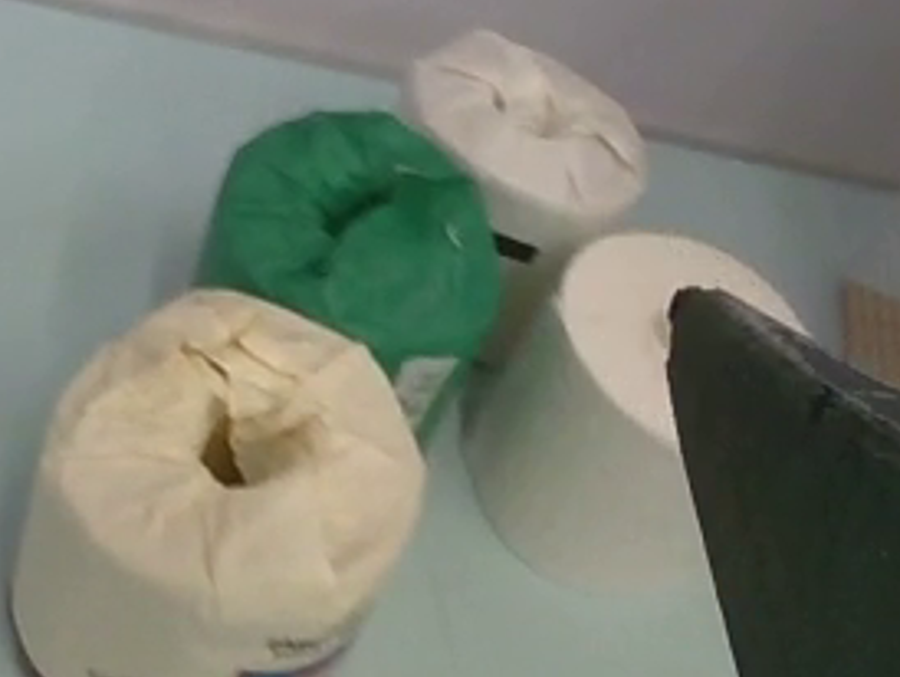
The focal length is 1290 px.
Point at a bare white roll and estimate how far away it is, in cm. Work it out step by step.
Pixel: (569, 445)
Edge pixels: (552, 575), (690, 241)
Apparent size = √((690 - 552)² + (575 - 241)²) = 361 px
Physical size ≈ 14.4 cm
Depth = focal length · physical size / apparent size = 1290 · 14.4 / 361 = 51.5 cm
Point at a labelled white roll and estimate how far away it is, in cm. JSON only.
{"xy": [553, 152], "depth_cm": 52.4}
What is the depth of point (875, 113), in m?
0.773
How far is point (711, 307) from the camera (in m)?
0.135
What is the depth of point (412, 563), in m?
0.496
